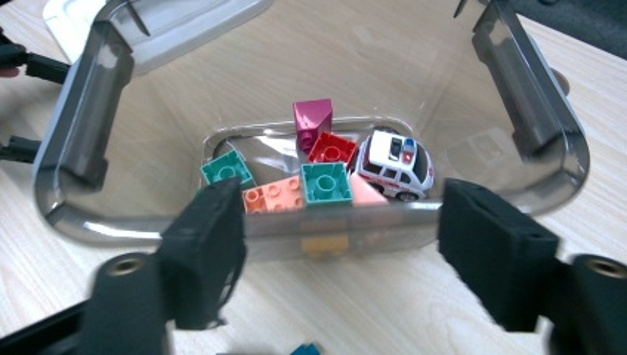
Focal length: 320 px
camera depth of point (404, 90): 0.29 m.
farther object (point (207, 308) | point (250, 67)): Point (250, 67).
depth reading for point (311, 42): 0.29 m.
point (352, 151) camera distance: 0.26 m.
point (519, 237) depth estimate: 0.06 m.
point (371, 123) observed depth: 0.30 m.
